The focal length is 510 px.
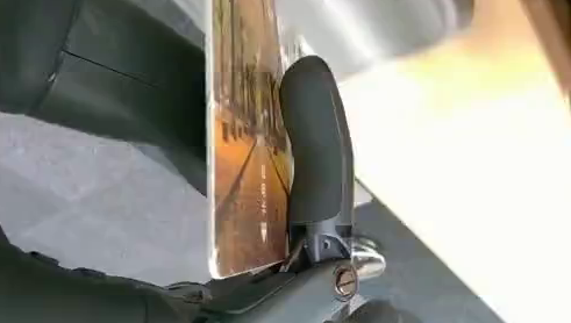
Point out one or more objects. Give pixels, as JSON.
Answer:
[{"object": "card", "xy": [247, 102]}]

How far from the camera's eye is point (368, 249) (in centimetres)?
177.9

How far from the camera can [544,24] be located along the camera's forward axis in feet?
0.284

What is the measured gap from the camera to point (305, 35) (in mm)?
181

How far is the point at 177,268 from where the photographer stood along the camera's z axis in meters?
2.324

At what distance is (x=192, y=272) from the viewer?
7.658 feet

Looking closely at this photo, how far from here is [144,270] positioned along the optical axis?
93.23 inches

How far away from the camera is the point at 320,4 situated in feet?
0.556

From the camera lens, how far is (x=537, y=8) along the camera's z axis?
0.086 meters
